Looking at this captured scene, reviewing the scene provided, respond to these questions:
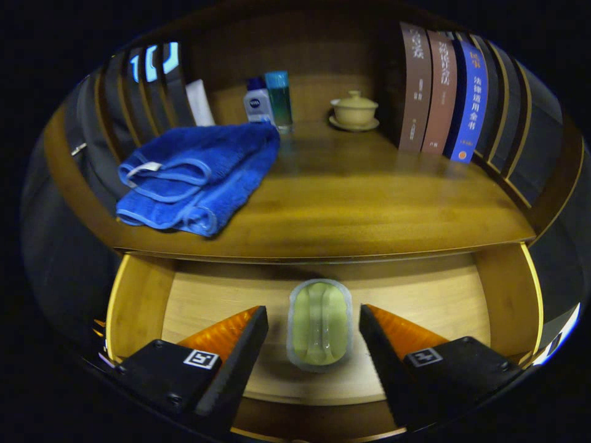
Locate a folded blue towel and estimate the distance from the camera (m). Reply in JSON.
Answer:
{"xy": [195, 176], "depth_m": 0.169}

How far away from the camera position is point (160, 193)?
6.79 inches

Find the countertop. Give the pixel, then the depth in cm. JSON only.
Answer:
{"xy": [346, 209], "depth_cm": 17.4}

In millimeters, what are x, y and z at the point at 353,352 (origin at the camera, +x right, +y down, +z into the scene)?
(61, 170, 175)

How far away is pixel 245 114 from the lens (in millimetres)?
363

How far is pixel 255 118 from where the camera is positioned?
0.329 meters

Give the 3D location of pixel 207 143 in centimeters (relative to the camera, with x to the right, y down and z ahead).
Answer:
(-9.6, -9.6, 18.7)

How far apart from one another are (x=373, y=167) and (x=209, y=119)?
31.7 cm

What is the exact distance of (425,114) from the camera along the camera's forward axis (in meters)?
0.189

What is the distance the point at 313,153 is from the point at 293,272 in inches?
7.30

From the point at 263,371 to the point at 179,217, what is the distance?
21.7cm

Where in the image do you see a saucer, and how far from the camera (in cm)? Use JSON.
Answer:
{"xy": [350, 128], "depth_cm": 28.9}

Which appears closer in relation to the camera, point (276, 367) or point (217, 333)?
point (217, 333)

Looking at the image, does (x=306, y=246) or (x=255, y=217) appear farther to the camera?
(x=255, y=217)

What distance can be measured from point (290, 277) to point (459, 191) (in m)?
0.243

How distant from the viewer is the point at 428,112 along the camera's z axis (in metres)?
0.189

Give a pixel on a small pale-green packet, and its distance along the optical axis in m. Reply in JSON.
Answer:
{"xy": [319, 324], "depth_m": 0.190}

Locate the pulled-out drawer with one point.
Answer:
(140, 301)

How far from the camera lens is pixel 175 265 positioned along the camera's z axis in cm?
27.8

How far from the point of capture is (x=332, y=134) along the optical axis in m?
0.305

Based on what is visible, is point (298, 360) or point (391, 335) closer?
point (391, 335)

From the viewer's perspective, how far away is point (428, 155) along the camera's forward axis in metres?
0.233
